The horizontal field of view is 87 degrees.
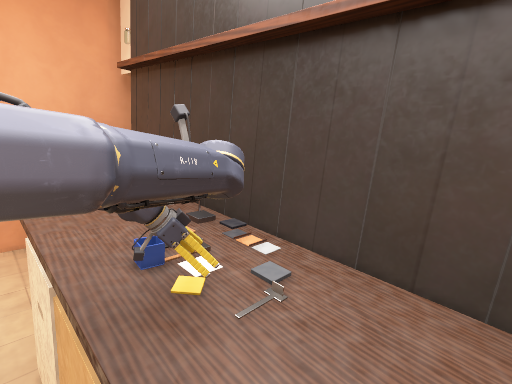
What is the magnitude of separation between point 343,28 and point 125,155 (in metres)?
0.94

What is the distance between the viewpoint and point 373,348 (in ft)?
1.85

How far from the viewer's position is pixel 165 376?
459 mm

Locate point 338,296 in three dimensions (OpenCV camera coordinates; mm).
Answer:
(227, 288, 742)

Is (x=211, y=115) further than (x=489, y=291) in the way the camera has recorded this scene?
Yes

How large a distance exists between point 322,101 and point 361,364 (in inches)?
31.78

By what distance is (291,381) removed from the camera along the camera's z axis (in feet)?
1.55

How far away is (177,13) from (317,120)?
3.815 feet

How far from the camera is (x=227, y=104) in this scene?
4.372 ft

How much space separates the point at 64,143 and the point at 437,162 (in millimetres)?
859

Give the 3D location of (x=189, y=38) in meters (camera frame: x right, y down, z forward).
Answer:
(-0.369, -0.853, 1.497)

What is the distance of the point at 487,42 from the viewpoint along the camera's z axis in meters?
0.66

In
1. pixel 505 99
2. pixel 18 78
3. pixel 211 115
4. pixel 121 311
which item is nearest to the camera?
pixel 121 311

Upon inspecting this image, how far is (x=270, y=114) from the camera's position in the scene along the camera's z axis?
1152 millimetres

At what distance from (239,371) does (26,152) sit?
1.568 feet

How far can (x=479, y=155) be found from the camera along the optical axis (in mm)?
693

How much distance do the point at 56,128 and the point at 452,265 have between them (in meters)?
0.93

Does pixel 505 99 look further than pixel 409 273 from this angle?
No

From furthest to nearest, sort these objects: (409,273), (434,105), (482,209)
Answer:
(409,273) → (434,105) → (482,209)

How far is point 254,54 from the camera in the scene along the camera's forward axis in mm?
1182

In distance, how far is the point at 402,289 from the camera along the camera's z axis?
2.656 ft

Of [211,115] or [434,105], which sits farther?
[211,115]

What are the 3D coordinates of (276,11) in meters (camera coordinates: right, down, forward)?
(0.082, -0.725, 1.082)
